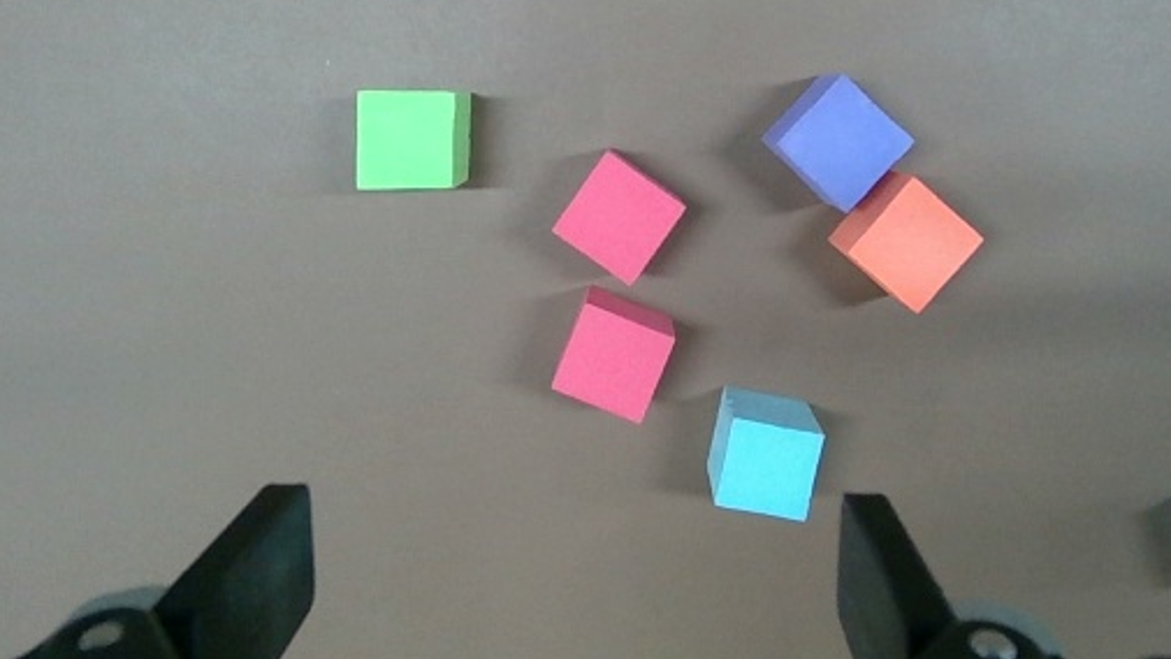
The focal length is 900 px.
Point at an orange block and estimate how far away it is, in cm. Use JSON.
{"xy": [900, 235], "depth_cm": 55.1}
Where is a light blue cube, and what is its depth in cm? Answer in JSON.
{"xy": [768, 435], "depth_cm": 56.1}
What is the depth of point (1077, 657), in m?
0.64
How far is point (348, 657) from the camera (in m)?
0.64
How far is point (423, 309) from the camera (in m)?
0.61
